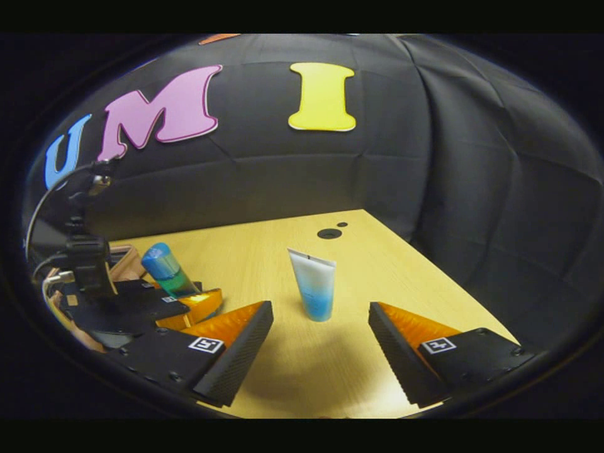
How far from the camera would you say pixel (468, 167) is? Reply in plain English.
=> From where the picture was taken, pixel (468, 167) is about 445mm away.
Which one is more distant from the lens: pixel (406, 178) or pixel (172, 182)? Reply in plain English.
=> As for pixel (406, 178) and pixel (172, 182), the farther away is pixel (406, 178).
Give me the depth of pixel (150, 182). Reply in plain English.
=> From the lens, pixel (150, 182) is about 392mm away.
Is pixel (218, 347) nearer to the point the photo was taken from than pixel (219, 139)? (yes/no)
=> Yes.
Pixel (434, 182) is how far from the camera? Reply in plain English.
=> The image puts pixel (434, 182) at a depth of 560mm.
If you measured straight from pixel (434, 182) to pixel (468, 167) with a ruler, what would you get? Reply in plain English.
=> The straight-line distance between pixel (434, 182) and pixel (468, 167) is 143mm.
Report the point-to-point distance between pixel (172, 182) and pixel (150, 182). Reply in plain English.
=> Straight-line distance, pixel (172, 182) to pixel (150, 182): 67mm.
